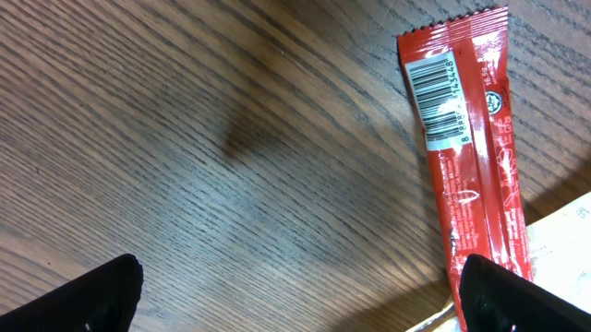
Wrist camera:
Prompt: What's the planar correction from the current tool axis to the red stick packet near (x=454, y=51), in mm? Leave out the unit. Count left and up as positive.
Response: (-55, 63)

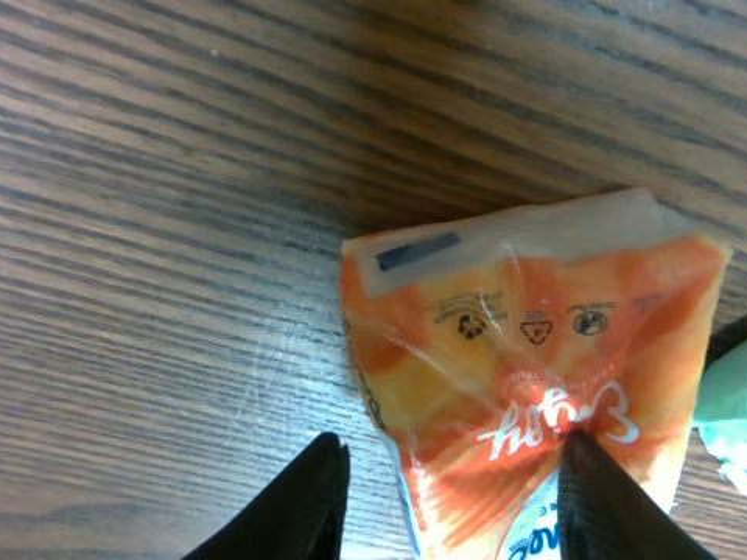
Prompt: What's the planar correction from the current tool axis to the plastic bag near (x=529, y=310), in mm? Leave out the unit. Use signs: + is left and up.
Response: (-13, 35)

